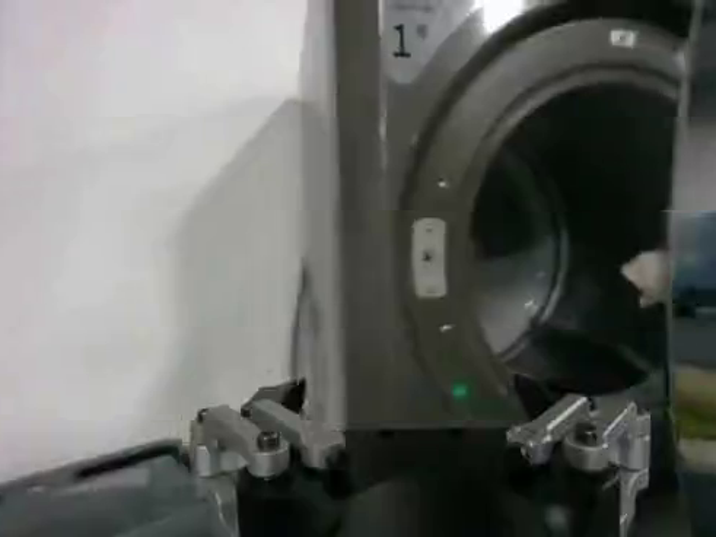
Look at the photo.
How far is the point at <269, 37> from where the picture was taken? Use meters. A rough figure will do.
About 1.13 m.

how far past the point at <376, 47> is the point at <199, 155>, depth-wise
Use meters. A rough figure will do.
About 0.62 m.

Camera-to-point at <435, 190> range? Use meters. A rough figure will do.
About 0.48 m.

Pick the farther one: the point at <292, 113> or the point at <543, 97>.
The point at <292, 113>.

Give me the range from the camera to the point at <460, 202>. Use meters. A rough figure will do.
About 0.48 m.

